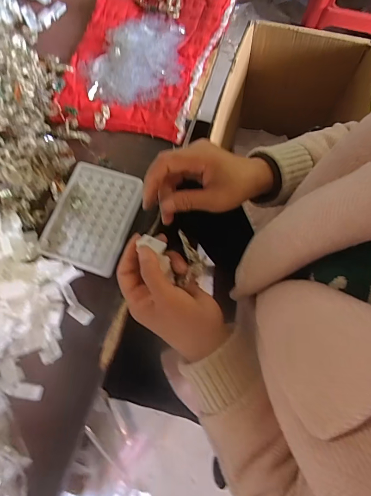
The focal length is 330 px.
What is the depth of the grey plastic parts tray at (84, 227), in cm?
42.5
